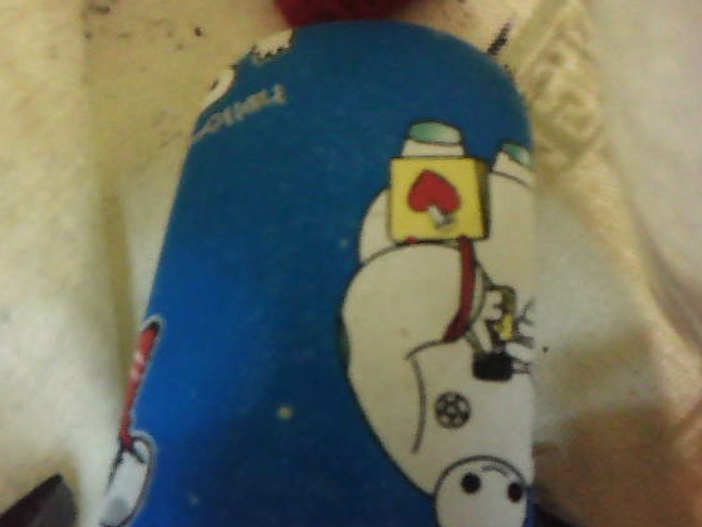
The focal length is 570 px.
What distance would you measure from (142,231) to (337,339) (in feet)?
0.179

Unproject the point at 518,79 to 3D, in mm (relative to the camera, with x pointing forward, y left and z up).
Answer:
(113, -33, 36)

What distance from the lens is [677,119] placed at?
109 mm

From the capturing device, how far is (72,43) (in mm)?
122

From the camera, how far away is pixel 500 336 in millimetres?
76

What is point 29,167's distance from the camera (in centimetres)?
11.6

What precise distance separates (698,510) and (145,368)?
89 mm

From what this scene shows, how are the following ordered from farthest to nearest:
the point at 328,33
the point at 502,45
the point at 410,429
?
the point at 502,45 → the point at 328,33 → the point at 410,429

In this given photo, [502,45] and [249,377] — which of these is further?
[502,45]

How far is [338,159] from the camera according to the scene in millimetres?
84

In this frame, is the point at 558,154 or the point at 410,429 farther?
the point at 558,154

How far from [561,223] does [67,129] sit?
0.327 ft

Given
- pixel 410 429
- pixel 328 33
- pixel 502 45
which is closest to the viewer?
pixel 410 429

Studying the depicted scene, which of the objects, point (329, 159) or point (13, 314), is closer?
point (329, 159)

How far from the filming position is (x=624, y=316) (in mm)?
100

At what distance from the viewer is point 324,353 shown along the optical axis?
7.5 centimetres

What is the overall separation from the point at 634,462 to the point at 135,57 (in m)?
0.122

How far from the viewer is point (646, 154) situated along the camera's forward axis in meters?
0.107

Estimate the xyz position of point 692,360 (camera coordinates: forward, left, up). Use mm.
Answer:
(98, -58, -16)

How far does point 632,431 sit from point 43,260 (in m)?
0.111

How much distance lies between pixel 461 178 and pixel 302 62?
3.2cm

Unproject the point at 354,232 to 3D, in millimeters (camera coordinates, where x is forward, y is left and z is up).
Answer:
(80, -1, 4)

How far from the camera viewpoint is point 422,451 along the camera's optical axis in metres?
0.072
